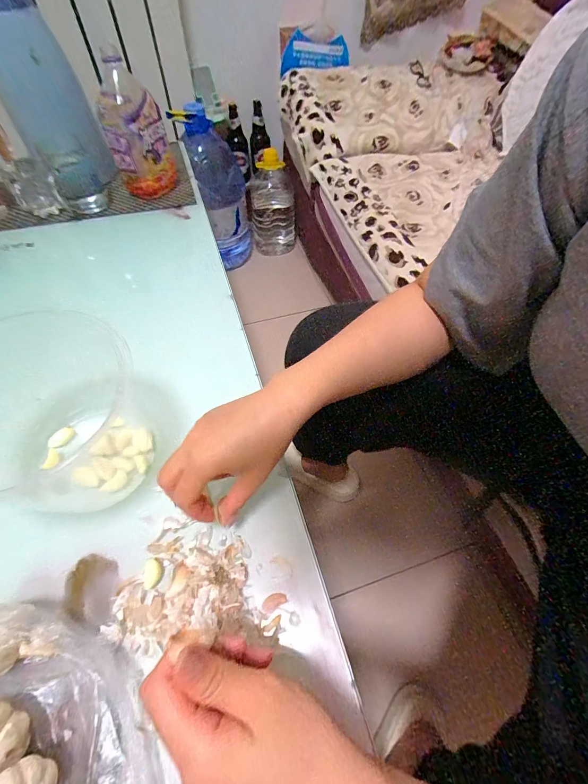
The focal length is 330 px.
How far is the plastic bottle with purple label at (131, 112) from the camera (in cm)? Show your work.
Endpoints: (106, 46), (157, 199)
Real size ≈ 28.3 cm
Size in the image = sqrt((157 - 106)^2 + (199 - 46)^2) = 161 px
Depth = focal length * real size / size in the image = 330 * 28.3 / 161 = 58.0 cm
